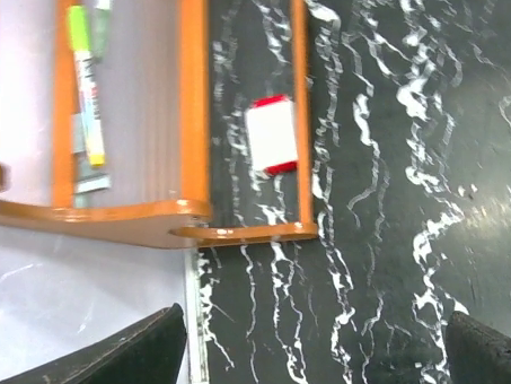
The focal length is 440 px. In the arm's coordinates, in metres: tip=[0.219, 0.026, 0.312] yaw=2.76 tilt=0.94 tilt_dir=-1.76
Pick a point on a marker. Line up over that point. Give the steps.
Marker: at (76, 12)
Where the gripper would land: (394, 290)
Offset right in the picture ~ -0.248 m
Offset up in the picture ~ 0.234 m
Picture right, in the arm's axes = (cos(yaw), sin(yaw)) = (cos(2.76), sin(2.76)) = (-0.928, 0.372)
Picture up, in the arm's axes = (-sin(yaw), cos(yaw)) = (-0.372, -0.928)
Move = offset right * picture right + offset up * picture up = -0.248 * (-0.928, 0.372) + 0.234 * (-0.372, -0.928) = (0.143, -0.309) m
Target = tip + move = (0.219, 0.026) + (0.143, -0.309) = (0.362, -0.283) m
Distance to move = sqrt(0.143**2 + (-0.309)**2) = 0.340 m
Lined up to begin with (within 0.02 m)? 0.340 >= 0.02, so no
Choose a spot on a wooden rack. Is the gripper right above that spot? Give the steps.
Wooden rack: at (166, 223)
Where the gripper would land: (394, 290)
Offset right in the picture ~ -0.160 m
Offset up in the picture ~ 0.054 m
Picture right, in the arm's axes = (cos(yaw), sin(yaw)) = (cos(2.76), sin(2.76)) = (-0.928, 0.372)
Picture up, in the arm's axes = (-sin(yaw), cos(yaw)) = (-0.372, -0.928)
Move = offset right * picture right + offset up * picture up = -0.160 * (-0.928, 0.372) + 0.054 * (-0.372, -0.928) = (0.128, -0.110) m
Target = tip + move = (0.219, 0.026) + (0.128, -0.110) = (0.347, -0.084) m
Distance to move = sqrt(0.128**2 + (-0.110)**2) = 0.169 m
Lined up (within 0.02 m)? 0.169 >= 0.02, so no
